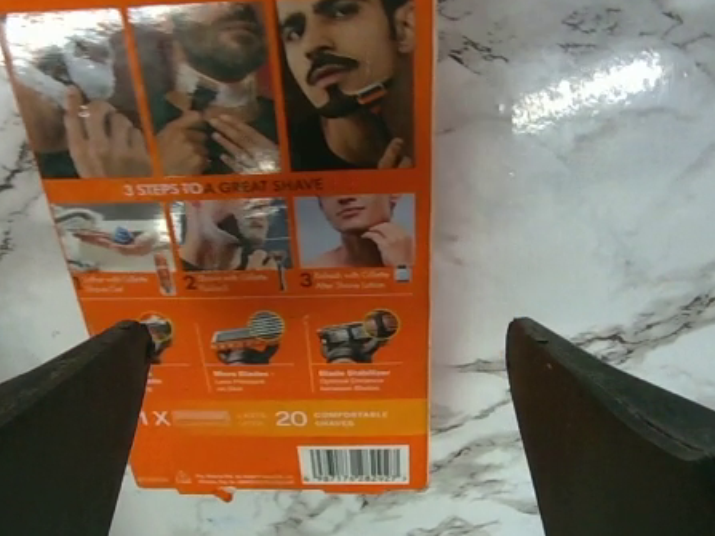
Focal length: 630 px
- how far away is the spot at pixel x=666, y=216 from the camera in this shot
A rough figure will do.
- around 7 in
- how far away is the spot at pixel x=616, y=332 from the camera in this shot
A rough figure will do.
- around 8 in
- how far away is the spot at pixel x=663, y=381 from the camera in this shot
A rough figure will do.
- around 8 in
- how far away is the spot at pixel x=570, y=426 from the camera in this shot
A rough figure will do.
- around 4 in
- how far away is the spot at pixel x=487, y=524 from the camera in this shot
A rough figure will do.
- around 10 in
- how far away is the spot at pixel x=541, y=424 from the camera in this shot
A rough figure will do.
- around 5 in
